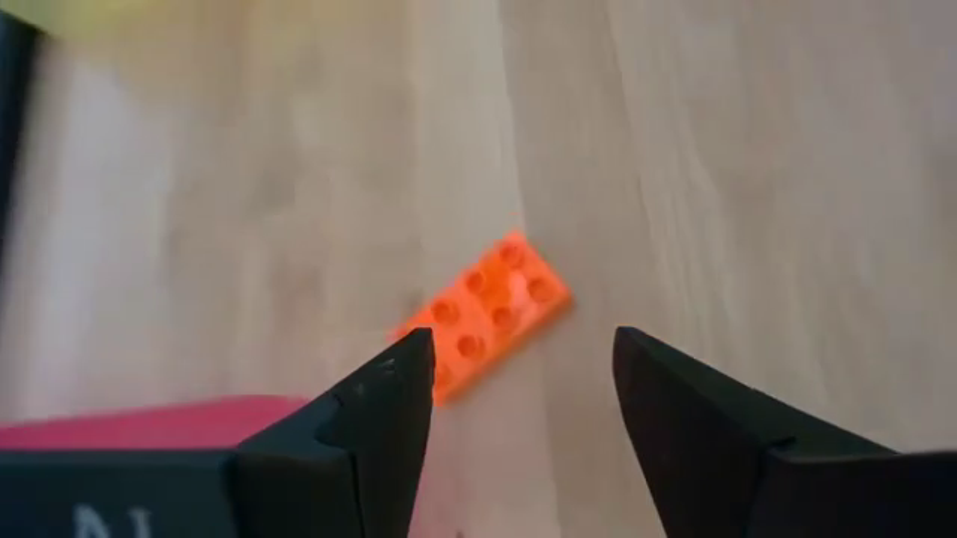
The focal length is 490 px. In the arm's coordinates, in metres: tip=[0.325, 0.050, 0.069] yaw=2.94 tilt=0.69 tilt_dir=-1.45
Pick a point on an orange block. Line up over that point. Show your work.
Orange block: at (510, 293)
Spot straight below the gripper: (563, 384)
Error right in the picture ≈ -0.014 m
Error up in the picture ≈ 0.031 m
Picture right, in the arm's axes = (cos(yaw), sin(yaw)) = (cos(2.94), sin(2.94)) = (-0.980, 0.200)
Picture up, in the arm's axes = (-sin(yaw), cos(yaw)) = (-0.200, -0.980)
Move = error right · picture right + error up · picture up = -0.014 · (-0.980, 0.200) + 0.031 · (-0.200, -0.980) = (0.008, -0.033) m
New position = tip + move = (0.325, 0.050) + (0.008, -0.033) = (0.333, 0.017) m
Length of the move = √(0.008² + (-0.033)²) = 0.034 m
Lined up before moving (within 0.02 m)? 0.034 ≥ 0.02, so no
